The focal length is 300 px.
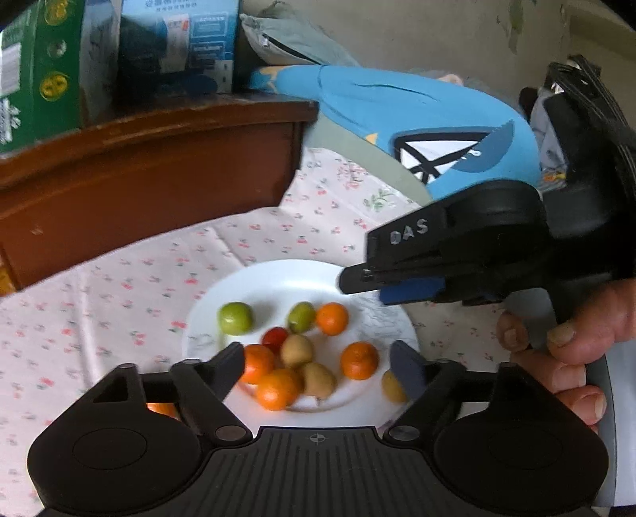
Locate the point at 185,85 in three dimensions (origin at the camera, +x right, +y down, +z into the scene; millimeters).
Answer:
(-244, -346, 422)

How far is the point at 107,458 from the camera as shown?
4.1 centimetres

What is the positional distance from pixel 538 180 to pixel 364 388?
25.2cm

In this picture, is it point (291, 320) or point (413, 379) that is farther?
point (291, 320)

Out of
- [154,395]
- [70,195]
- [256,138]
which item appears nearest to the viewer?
[154,395]

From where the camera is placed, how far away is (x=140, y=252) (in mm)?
322

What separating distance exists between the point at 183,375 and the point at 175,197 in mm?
315

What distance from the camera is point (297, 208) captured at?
0.433 meters

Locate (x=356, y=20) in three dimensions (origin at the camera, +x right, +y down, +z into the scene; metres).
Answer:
(0.115, -0.784, 0.658)

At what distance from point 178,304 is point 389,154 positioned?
0.908 feet

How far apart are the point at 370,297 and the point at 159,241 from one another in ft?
0.887

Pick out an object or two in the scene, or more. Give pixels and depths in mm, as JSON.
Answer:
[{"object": "white plate", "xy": [278, 278], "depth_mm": 309}, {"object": "wooden cabinet", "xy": [151, 178], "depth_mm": 303}]

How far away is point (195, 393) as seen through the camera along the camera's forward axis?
7.8 cm

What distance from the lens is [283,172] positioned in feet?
1.397

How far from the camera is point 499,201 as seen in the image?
94 mm

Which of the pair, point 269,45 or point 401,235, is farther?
point 269,45

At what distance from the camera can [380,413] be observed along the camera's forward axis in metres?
0.199

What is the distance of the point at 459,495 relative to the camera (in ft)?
0.123
